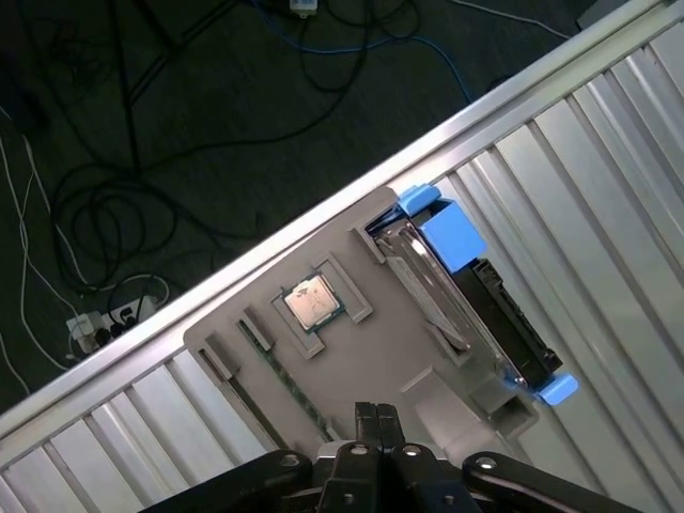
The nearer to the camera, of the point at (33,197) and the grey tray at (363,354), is the grey tray at (363,354).
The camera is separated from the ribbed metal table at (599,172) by 352 millimetres.
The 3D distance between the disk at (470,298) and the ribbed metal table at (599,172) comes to 241 millimetres.
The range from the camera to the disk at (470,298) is 194 millimetres.
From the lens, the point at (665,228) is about 354 millimetres away.
